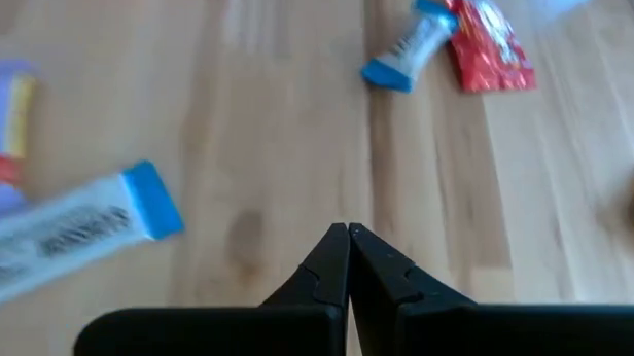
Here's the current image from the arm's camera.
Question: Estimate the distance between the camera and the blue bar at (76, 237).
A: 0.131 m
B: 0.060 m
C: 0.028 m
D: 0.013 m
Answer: A

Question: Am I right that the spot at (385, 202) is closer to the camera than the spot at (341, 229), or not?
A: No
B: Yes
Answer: A

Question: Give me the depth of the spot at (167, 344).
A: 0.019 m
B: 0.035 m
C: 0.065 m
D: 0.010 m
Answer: B

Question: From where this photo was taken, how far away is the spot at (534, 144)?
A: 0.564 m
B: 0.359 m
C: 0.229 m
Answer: C

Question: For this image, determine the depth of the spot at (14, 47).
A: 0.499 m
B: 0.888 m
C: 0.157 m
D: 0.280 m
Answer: C

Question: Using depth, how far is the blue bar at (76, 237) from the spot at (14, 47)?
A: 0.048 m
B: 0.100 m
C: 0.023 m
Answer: B

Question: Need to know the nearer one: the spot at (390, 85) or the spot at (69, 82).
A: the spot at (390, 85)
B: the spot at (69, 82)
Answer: B

